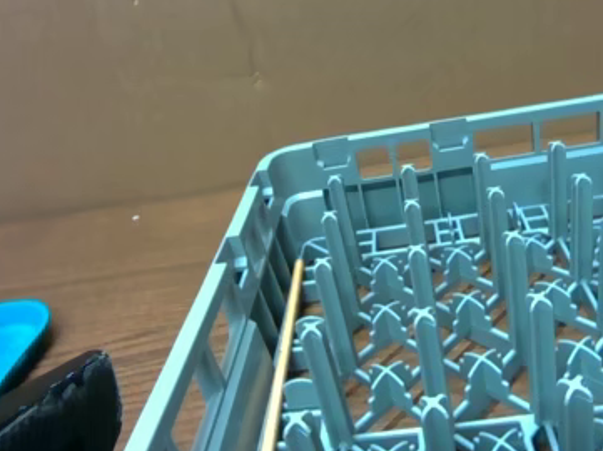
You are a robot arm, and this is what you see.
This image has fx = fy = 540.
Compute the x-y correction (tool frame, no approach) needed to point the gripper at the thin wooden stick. To center the thin wooden stick on the tool axis, the gripper moves 5.6 centimeters left and 16.7 centimeters down.
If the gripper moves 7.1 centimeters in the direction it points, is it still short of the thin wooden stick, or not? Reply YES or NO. YES
